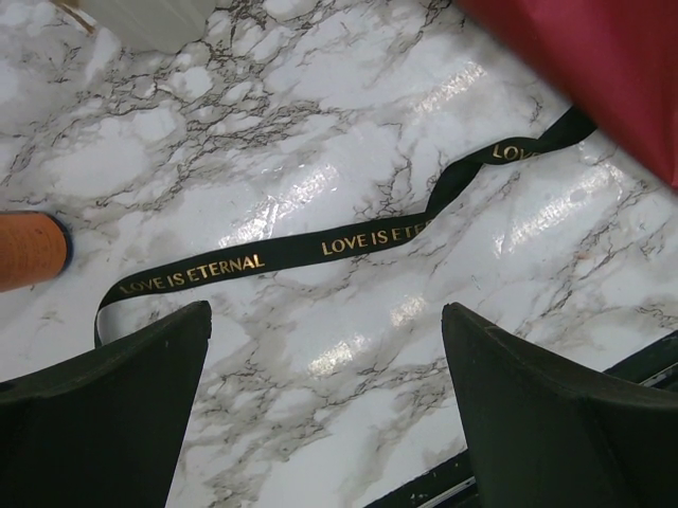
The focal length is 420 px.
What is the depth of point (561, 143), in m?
0.30
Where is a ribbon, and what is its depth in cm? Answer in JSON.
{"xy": [318, 247], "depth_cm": 31.8}
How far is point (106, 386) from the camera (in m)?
0.09
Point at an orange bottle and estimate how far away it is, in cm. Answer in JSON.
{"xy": [27, 248], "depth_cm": 27.5}
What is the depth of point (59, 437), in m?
0.07
